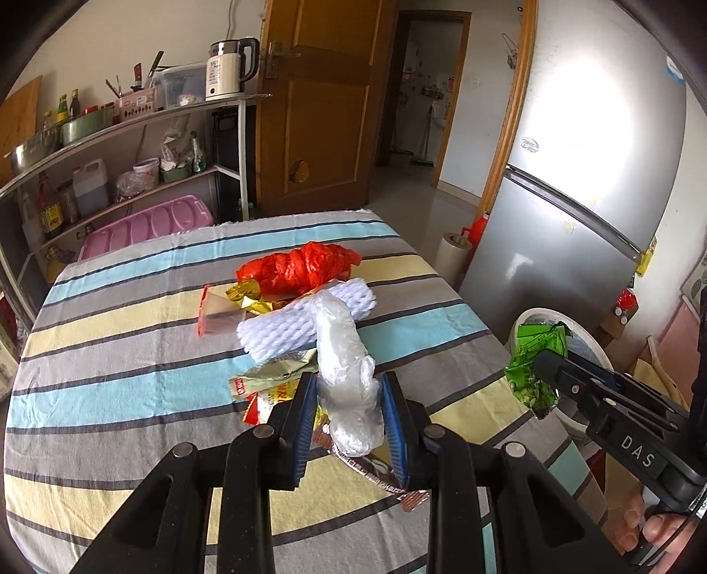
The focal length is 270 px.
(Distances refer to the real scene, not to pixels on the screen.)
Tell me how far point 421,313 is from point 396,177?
8.442 feet

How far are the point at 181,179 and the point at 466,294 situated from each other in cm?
123.9

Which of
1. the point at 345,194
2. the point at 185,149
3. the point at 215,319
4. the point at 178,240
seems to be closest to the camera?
the point at 215,319

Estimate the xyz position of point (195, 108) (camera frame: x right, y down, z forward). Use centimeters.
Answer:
(-56.0, -72.7, 66.0)

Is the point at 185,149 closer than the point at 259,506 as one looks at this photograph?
No

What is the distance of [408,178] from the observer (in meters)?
2.512

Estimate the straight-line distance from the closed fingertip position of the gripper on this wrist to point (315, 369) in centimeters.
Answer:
7.9

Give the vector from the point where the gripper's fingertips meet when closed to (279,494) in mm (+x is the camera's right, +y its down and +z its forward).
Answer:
(-45, 85, 11)

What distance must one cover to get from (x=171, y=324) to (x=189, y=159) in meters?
1.069

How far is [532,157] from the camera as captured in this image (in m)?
0.518

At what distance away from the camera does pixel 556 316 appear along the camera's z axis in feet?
1.261

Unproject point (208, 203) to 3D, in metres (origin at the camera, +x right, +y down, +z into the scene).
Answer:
(-0.715, -0.531, 1.158)

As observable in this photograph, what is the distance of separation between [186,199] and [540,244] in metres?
1.255

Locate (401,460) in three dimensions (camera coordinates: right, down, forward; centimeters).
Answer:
(1.5, 4.4, 7.0)

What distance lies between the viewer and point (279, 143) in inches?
40.17

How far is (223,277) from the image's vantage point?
0.949 ft

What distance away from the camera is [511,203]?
0.624m

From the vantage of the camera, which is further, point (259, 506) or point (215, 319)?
point (215, 319)

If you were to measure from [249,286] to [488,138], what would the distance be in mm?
2489

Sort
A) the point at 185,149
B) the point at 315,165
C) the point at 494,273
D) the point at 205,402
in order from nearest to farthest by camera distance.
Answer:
the point at 205,402
the point at 494,273
the point at 185,149
the point at 315,165

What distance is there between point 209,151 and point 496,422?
1.431 m

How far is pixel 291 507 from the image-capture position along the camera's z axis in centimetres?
13.6

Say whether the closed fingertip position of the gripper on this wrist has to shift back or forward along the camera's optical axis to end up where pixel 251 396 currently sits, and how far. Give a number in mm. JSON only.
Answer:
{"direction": "forward", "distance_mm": 59}

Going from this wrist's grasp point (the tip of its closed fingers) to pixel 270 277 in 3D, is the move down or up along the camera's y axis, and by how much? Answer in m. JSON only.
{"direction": "up", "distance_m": 0.065}

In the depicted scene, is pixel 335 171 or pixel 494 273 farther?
pixel 335 171

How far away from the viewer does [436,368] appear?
0.757ft

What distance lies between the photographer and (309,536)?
0.403 feet
